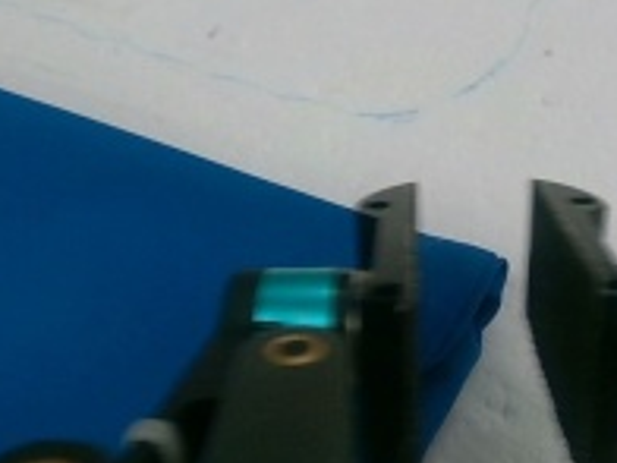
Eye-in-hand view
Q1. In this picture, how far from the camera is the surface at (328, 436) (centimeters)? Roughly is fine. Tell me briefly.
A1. That's 6 centimetres.

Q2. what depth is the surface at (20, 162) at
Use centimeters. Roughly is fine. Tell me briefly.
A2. 17 centimetres from the camera.

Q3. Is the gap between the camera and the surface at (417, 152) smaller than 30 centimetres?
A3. Yes

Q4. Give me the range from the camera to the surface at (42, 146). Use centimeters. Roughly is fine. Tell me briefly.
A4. It's roughly 17 centimetres from the lens.

